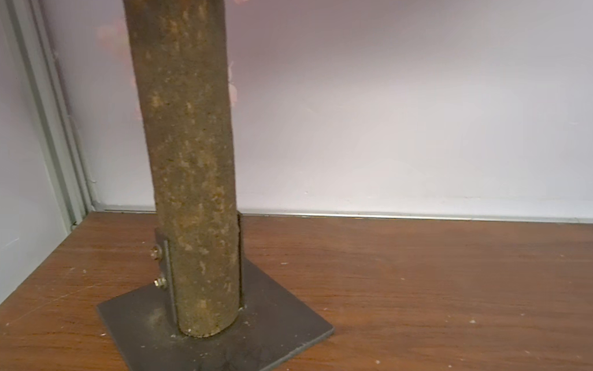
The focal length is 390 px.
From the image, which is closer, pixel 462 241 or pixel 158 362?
pixel 158 362

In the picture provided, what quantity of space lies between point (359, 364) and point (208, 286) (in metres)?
0.11

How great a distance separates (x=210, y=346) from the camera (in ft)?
0.84

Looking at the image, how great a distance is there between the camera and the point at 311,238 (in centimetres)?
40.2

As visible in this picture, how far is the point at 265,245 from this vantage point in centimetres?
38.3

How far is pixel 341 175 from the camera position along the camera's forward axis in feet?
1.55

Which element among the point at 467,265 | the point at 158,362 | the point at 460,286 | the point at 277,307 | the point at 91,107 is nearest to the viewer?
the point at 158,362

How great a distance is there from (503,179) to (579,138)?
0.07 metres

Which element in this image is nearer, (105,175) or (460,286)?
(460,286)

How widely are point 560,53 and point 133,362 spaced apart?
458 mm

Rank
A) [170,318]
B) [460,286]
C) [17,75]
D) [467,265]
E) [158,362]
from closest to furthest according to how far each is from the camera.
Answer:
[158,362], [170,318], [460,286], [467,265], [17,75]

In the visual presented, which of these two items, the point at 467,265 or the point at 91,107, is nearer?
the point at 467,265

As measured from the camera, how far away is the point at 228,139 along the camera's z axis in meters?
0.23

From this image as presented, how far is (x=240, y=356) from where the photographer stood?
9.78 inches

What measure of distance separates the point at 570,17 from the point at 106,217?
501mm

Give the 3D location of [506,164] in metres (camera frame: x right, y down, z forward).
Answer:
(0.220, -0.015, 0.465)

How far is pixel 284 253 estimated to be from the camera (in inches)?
14.70

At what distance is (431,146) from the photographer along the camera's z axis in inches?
18.14

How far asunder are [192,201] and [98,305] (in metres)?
0.15

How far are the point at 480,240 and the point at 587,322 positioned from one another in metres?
0.12

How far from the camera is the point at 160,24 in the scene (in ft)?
0.62

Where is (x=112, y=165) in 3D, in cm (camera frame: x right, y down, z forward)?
(-23.3, -2.2, 47.7)

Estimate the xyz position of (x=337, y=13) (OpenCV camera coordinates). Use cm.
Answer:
(3.5, -15.0, 42.4)
